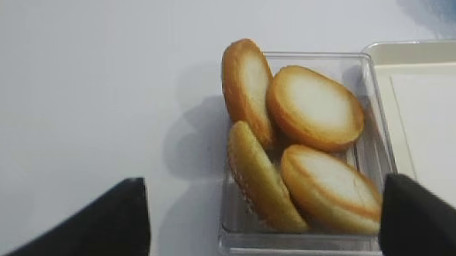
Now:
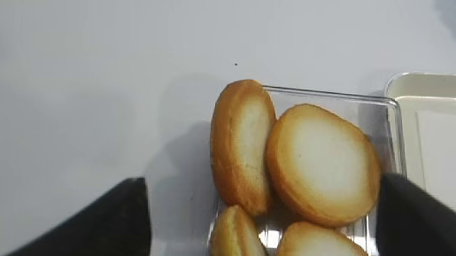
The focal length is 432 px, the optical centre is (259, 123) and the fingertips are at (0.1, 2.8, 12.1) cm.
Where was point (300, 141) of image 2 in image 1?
[294, 87]
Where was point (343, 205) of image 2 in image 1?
[334, 131]
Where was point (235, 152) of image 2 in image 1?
[242, 84]
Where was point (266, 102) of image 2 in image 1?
[263, 61]
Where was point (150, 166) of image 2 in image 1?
[173, 128]
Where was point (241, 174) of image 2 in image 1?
[247, 101]
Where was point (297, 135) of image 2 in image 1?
[291, 83]
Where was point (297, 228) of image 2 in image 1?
[297, 146]
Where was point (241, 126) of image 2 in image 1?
[245, 68]
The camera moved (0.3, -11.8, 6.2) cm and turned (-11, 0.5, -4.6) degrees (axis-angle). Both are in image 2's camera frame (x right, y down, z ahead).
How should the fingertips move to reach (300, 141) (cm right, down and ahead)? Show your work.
Match in image 1: (294, 87)
Lens distortion: small
Corrected for the turn = (294, 87) rotated by (11, -0.5, 4.6) degrees = (298, 4)
Disparity in y = 4 - 141 = -137 px
Pixels from centre = 4 - 123 = -119 px
Depth = (focal length * move down - pixels from centre * move ahead) / disparity = (432 * (-11.8) - (-119) * 6.2) / (-137) = (-5097.6 - (-737.8)) / (-137) = -4359.8 / (-137) = 31.8 cm
Right of the camera = (x - centre x) * depth / focal length = (300 - 259) * 31.8 / 432 = 3.0 cm
Down from the camera = (y - centre y) * depth / focal length = (141 - 123) * 31.8 / 432 = 1.3 cm
From the fingertips = (right, down, depth) - fingertips = (3.0, 1.3, 31.8) - (0.1, 2.8, 12.1) = (2.9, -1.5, 19.7) cm
Between the fingers? no
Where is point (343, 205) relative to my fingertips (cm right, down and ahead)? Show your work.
Match in image 1: (334, 131)
Lens distortion: small
Corrected for the turn = (334, 131) rotated by (11, -0.5, 4.6) degrees = (334, 53)
Disparity in y = 53 - 205 = -152 px
Pixels from centre = 53 - 123 = -70 px
Depth = (focal length * move down - pixels from centre * move ahead) / disparity = (432 * (-11.8) - (-70) * 6.2) / (-152) = (-5097.6 - (-434)) / (-152) = -4663.6 / (-152) = 30.7 cm
Right of the camera = (x - centre x) * depth / focal length = (343 - 259) * 30.7 / 432 = 6.0 cm
Down from the camera = (y - centre y) * depth / focal length = (205 - 123) * 30.7 / 432 = 5.8 cm
From the fingertips = (right, down, depth) - fingertips = (6.0, 5.8, 30.7) - (0.1, 2.8, 12.1) = (5.9, 3.0, 18.6) cm
Between the fingers? no
